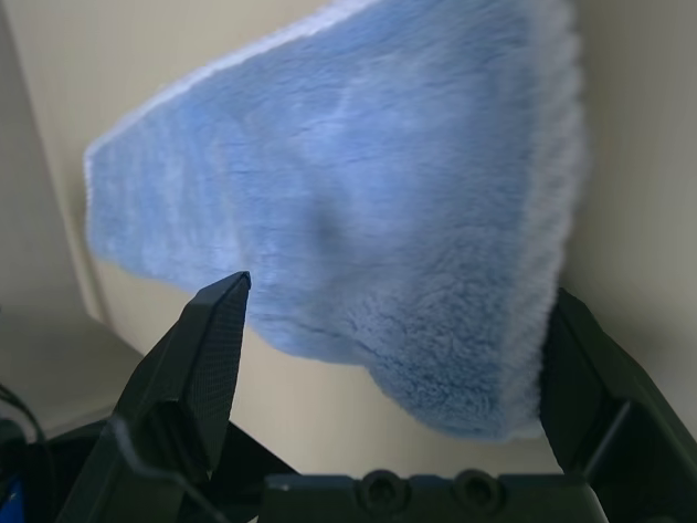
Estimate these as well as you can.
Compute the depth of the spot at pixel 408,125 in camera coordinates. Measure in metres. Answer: 0.131 m
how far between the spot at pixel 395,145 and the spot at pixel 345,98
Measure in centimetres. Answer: 2.8 cm
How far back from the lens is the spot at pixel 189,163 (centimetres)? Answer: 24.5 cm
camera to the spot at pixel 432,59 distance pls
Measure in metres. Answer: 0.122 m
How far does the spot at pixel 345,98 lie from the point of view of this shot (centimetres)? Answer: 14.8 cm
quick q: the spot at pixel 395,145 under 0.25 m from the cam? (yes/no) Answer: yes
